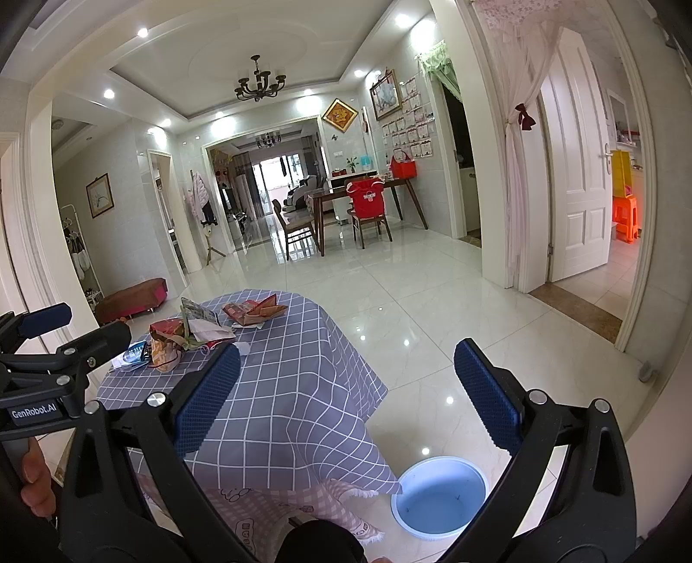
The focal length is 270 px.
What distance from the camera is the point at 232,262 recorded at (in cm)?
371.0

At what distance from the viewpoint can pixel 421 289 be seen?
6.163 feet

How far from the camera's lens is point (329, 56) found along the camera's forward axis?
8.731 feet

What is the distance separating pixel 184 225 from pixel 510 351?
167.12 inches

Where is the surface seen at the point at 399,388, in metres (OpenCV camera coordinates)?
(0.228, 0.538, 1.072)

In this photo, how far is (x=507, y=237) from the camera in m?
1.45

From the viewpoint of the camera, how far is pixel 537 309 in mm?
1283

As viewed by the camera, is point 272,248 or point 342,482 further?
point 272,248

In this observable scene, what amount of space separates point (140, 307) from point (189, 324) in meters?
2.92

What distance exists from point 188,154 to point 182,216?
1.12m

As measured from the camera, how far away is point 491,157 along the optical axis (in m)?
1.35

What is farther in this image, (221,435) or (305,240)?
(305,240)

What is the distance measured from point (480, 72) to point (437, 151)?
1.39 m

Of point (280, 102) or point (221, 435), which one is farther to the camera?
point (280, 102)

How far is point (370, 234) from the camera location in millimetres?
3521

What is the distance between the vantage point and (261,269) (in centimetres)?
311.5

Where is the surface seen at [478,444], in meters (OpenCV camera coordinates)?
(0.462, 0.632, 0.702)

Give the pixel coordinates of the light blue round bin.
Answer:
(439,496)
